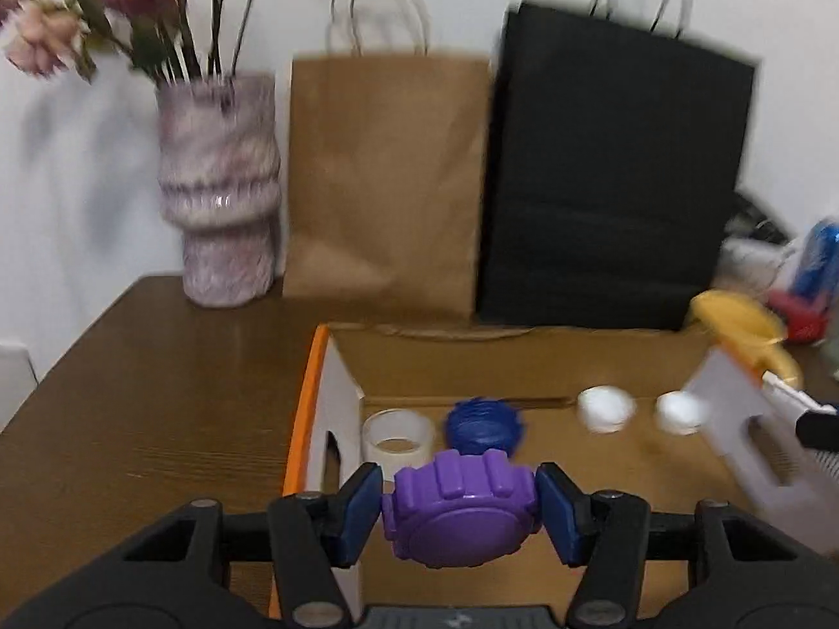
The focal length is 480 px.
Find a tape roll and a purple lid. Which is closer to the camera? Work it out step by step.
Tape roll: at (400, 427), depth ≈ 31.5 cm
Purple lid: at (461, 509), depth ≈ 12.8 cm
Comparison: 12.8 < 31.5
Closer to the camera: purple lid
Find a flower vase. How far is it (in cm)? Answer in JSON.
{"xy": [217, 136], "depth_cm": 36.7}
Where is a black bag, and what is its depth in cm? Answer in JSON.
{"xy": [619, 127], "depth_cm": 39.5}
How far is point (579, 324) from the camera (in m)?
0.500
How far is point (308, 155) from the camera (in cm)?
45.4
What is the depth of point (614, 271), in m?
0.470
